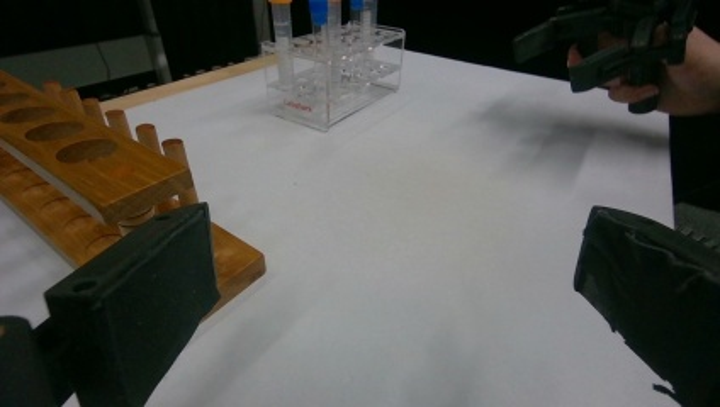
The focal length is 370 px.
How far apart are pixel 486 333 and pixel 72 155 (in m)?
0.209

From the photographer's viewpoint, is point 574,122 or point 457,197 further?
point 574,122

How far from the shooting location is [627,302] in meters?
0.072

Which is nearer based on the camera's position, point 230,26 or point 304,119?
point 304,119

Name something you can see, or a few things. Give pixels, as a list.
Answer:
- clear plastic rack (331, 72)

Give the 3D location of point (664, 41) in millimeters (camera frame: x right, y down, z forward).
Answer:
(249, -133, 299)

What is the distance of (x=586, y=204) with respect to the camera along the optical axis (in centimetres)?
28.6

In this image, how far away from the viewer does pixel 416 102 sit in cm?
44.7

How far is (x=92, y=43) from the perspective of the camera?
1447 millimetres

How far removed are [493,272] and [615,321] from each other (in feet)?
0.500

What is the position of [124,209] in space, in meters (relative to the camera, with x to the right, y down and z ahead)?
(-0.084, 0.002, 0.131)

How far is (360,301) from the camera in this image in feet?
0.667

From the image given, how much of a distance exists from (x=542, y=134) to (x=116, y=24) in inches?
84.10

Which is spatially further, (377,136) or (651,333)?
(377,136)

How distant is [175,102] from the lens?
0.422 meters

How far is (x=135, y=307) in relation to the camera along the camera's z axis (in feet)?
0.206

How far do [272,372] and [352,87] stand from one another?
0.340 metres

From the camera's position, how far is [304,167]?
1.037 feet
